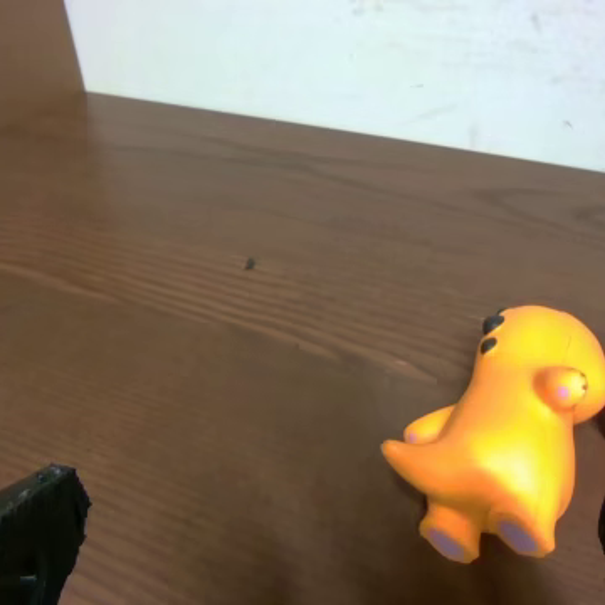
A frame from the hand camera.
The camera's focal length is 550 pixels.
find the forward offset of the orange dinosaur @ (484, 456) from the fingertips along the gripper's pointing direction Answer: 0.092 m
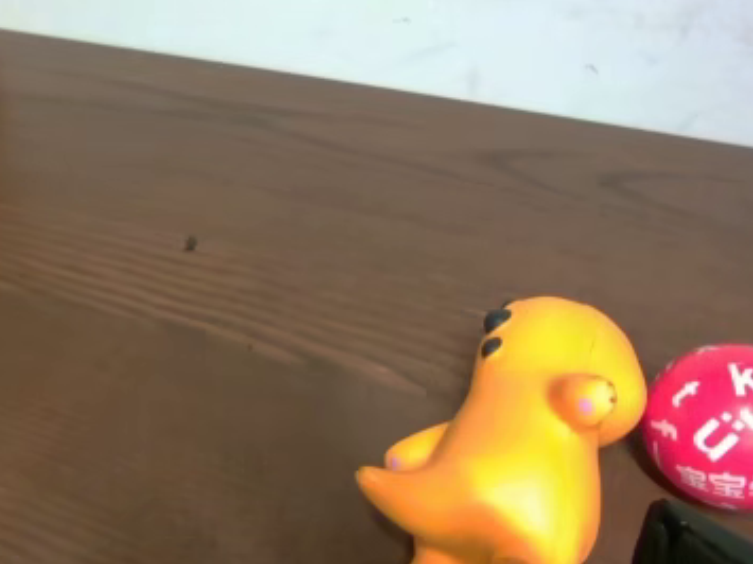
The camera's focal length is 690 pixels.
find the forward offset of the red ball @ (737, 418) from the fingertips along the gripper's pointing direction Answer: 0.130 m
